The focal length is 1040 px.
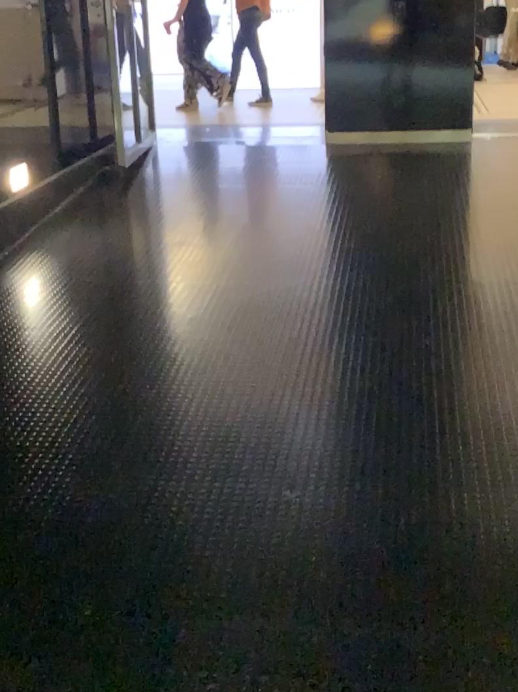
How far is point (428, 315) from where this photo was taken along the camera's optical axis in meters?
4.35

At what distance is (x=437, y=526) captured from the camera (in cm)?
288

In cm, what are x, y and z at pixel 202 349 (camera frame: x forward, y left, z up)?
(414, 22, -1)

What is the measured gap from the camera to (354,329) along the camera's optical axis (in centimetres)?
424

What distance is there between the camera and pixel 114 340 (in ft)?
14.0

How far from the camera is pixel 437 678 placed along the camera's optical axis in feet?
7.62

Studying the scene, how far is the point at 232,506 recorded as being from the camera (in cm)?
302

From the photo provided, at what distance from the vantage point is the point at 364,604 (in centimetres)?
258

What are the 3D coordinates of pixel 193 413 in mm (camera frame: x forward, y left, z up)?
(3598, 226, -231)

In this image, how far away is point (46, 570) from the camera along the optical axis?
2.76 meters

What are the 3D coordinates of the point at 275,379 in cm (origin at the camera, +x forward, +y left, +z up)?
(383, -6, -12)

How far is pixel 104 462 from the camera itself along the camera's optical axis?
3.30 meters
